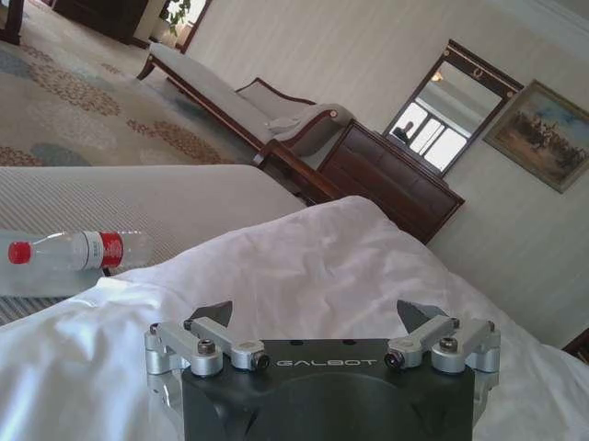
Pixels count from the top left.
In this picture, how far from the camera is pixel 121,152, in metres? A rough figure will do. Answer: 2.01
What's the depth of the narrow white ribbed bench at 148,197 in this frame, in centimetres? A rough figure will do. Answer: 92
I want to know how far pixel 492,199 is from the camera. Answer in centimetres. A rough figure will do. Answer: 323
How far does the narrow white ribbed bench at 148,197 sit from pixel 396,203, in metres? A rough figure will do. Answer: 2.44
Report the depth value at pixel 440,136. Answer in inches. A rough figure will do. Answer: 129
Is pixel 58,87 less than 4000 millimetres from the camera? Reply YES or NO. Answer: YES.
